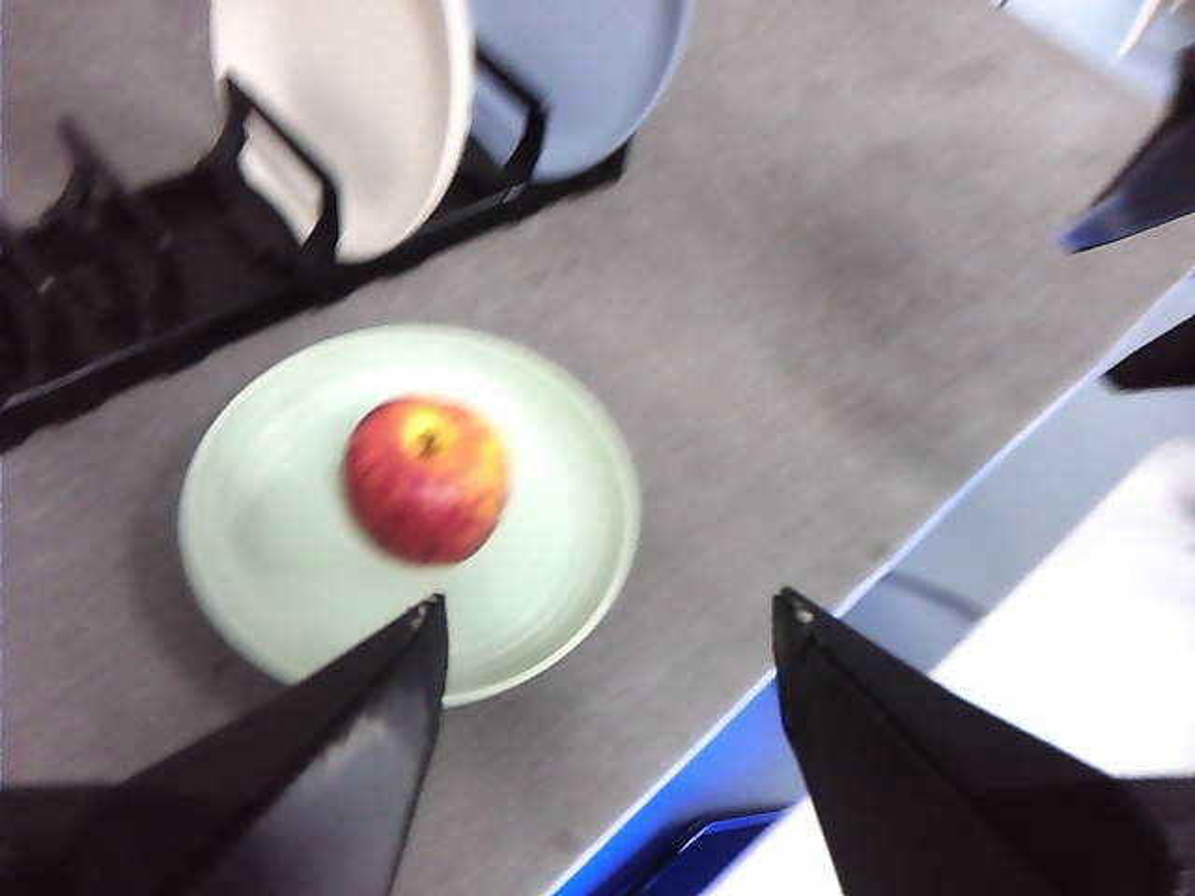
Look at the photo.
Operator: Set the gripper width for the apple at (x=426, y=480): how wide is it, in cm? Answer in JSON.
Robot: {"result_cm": 7.1}
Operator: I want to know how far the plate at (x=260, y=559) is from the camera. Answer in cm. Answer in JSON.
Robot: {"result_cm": 38.1}
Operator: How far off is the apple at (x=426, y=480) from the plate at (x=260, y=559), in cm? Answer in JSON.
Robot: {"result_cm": 9.4}
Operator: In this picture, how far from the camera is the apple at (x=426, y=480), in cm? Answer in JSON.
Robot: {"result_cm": 34.9}
